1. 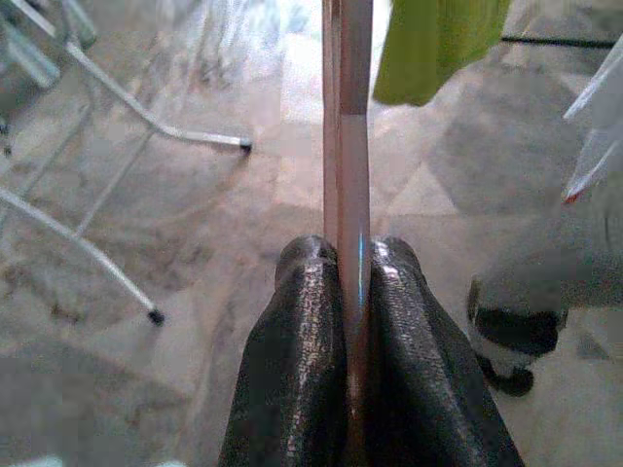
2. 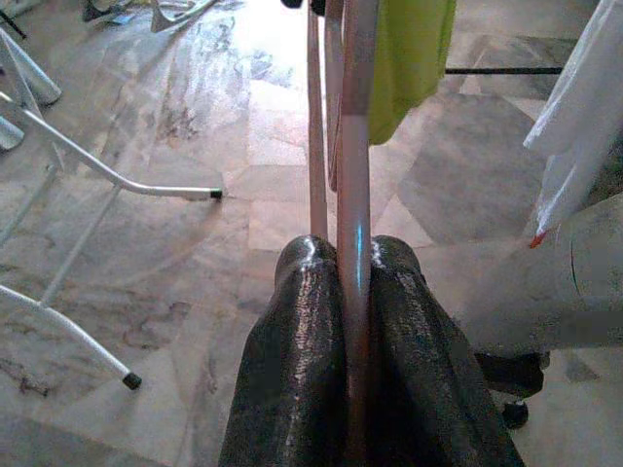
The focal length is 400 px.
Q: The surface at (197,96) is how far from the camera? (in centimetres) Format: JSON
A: {"value_cm": 130.8}
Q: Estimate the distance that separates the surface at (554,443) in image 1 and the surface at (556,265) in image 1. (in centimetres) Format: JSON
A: {"value_cm": 52.3}
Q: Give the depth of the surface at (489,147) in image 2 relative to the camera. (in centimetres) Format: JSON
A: {"value_cm": 102.5}
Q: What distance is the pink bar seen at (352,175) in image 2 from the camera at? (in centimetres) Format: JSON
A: {"value_cm": 7.9}
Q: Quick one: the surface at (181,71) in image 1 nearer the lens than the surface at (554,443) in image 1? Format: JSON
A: {"value": false}
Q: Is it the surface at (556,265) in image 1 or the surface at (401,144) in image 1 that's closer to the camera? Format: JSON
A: {"value": "surface at (556,265) in image 1"}
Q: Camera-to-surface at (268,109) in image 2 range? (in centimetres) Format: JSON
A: {"value_cm": 121.9}
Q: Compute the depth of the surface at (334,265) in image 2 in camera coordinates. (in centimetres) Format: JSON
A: {"value_cm": 7.4}
